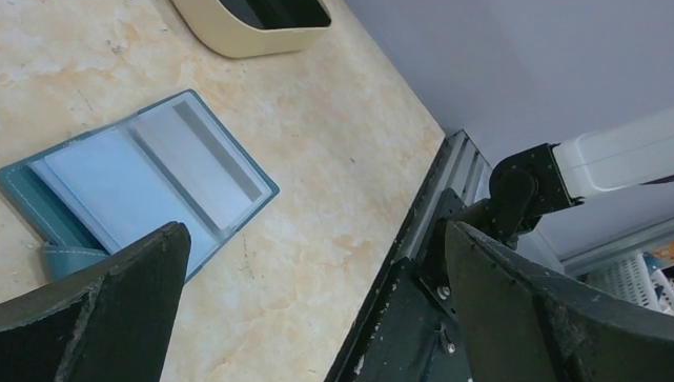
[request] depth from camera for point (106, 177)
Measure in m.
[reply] approximately 0.244 meters
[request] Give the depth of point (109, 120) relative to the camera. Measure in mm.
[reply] approximately 277 millimeters
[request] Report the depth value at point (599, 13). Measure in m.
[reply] approximately 0.642 meters
